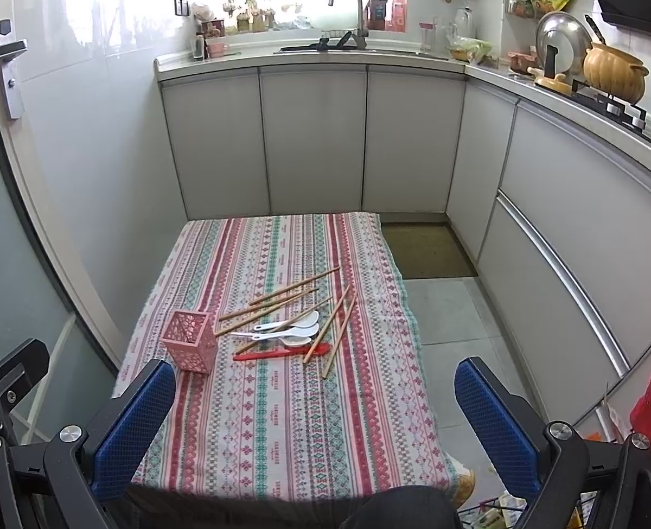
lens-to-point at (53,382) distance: 42.8cm
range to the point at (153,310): 71.1cm
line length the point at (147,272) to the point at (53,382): 69.5cm
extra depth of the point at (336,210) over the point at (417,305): 32.0cm
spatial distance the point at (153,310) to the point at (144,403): 71.7cm
